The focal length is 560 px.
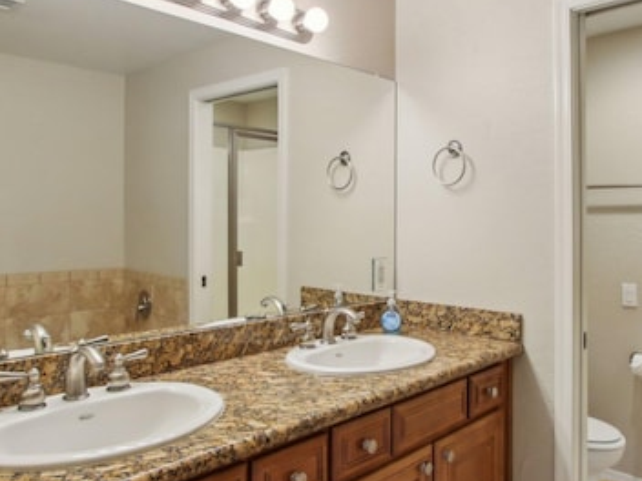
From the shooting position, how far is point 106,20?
5.20 feet

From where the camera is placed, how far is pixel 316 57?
82.3 inches

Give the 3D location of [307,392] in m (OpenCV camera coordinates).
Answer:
(-0.03, 0.39, 1.45)

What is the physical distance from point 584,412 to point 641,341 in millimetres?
1007

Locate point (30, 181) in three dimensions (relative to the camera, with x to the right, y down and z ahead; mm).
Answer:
(-736, -153, 1495)

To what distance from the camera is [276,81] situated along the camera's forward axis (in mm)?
1992

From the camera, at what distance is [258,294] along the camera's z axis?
6.56ft

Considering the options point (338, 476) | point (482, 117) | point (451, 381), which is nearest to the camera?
point (338, 476)

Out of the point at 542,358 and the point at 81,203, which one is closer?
the point at 81,203

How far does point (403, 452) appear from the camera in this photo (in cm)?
154

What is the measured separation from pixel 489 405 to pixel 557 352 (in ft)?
0.96

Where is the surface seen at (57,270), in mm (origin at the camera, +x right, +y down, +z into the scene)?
(-687, 77, 1543)

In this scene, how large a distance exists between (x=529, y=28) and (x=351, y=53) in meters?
0.68

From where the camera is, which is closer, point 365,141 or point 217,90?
point 217,90

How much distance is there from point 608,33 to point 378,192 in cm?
153

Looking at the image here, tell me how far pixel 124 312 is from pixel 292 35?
109 centimetres

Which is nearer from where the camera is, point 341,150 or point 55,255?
point 55,255

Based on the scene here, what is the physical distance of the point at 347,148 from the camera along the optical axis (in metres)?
2.29

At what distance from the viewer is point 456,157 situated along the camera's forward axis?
213 cm

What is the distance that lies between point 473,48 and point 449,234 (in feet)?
2.34

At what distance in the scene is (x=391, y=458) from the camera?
151 cm

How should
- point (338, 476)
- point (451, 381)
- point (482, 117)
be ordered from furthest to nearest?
point (482, 117), point (451, 381), point (338, 476)

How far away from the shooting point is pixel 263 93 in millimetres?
1982
